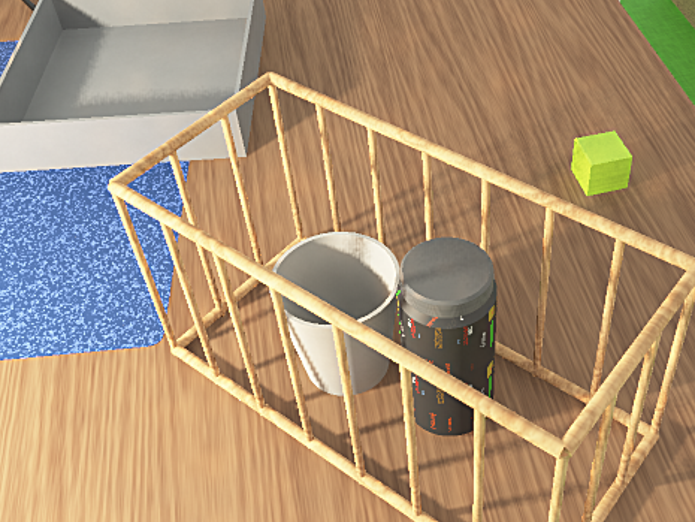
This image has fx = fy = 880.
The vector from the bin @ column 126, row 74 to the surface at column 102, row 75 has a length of 26 mm.
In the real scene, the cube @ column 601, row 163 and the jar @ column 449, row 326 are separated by 300 mm, point to point.
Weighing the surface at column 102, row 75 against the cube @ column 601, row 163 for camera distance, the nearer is the cube @ column 601, row 163.
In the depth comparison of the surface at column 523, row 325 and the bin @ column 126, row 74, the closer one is the surface at column 523, row 325.
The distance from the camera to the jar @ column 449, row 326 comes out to 528 mm.
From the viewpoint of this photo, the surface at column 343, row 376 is 513 mm away.
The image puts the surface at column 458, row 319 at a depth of 528 mm.
